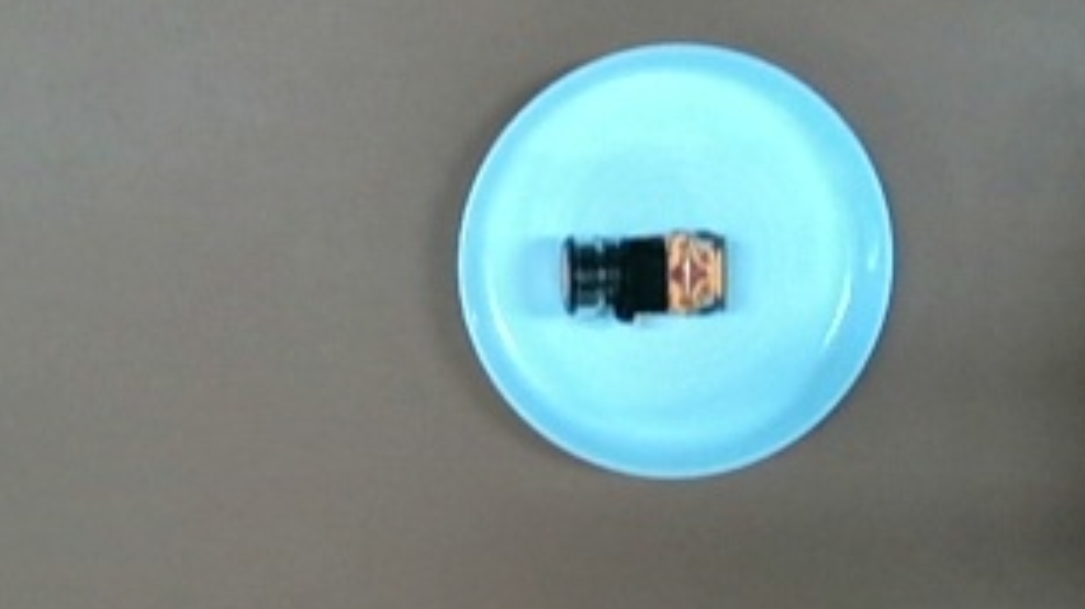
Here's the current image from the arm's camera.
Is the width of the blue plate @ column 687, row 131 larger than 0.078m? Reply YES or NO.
YES
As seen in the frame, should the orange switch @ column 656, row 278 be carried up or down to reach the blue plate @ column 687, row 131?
up
